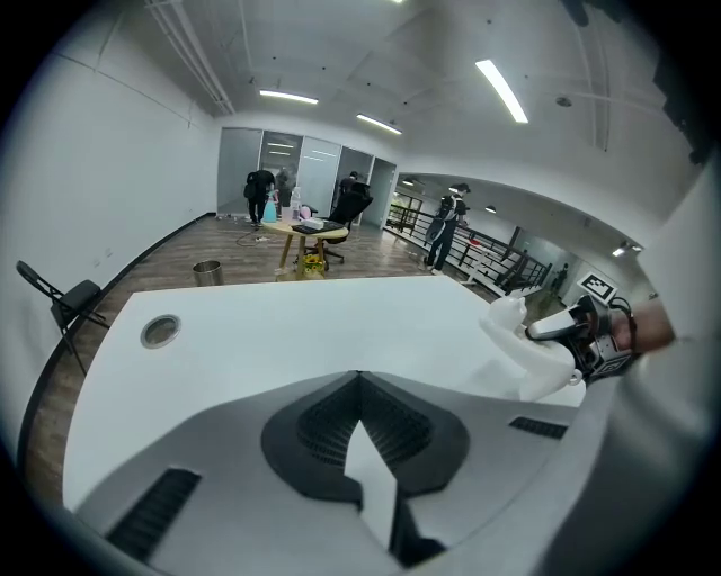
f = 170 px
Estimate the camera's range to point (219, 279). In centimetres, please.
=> 118.9 cm
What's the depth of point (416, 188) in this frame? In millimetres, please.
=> 4740 mm
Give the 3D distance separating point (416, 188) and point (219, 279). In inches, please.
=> 218.6 in
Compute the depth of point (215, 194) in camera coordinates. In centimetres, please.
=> 333.1 cm
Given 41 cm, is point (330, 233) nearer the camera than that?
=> no
